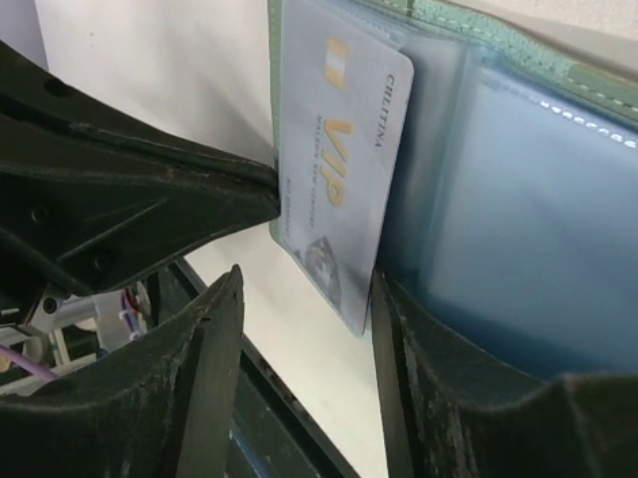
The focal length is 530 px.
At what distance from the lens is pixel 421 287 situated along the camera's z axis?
0.427 feet

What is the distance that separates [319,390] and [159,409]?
0.151 m

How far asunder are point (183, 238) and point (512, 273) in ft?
0.418

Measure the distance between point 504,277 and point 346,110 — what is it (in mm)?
56

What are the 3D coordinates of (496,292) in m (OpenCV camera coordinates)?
(0.036, 0.011, 0.109)

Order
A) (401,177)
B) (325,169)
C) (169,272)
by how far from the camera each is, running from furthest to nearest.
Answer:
(169,272), (325,169), (401,177)

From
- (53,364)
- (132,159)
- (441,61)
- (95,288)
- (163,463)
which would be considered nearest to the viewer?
(163,463)

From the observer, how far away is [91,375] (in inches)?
3.23

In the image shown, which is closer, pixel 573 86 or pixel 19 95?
pixel 573 86

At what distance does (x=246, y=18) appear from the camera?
0.609 feet

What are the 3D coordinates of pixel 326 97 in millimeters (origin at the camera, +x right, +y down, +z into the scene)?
(2, -37, 137)

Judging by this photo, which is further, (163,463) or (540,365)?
(540,365)

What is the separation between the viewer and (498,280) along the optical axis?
107 millimetres

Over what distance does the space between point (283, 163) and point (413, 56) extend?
70 mm

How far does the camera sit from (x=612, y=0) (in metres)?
0.083

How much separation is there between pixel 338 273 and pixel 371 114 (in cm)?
5.5

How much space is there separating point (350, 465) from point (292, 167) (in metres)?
0.125

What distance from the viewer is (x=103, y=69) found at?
14.99 inches

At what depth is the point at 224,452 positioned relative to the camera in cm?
12.3

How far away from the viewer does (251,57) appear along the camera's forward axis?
0.191m

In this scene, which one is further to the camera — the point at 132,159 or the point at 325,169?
the point at 132,159

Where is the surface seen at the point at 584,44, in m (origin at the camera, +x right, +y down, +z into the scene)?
(0.046, -0.034, 0.089)

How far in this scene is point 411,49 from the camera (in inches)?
4.30
